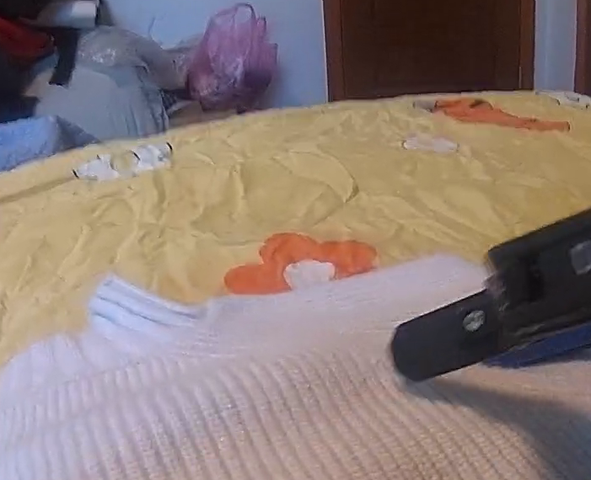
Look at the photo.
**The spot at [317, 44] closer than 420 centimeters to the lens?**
Yes

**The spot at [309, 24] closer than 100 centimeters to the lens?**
No

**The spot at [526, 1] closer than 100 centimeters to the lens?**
No

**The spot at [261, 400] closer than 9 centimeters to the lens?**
No

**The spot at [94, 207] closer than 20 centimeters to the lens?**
No

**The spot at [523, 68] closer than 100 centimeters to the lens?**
No

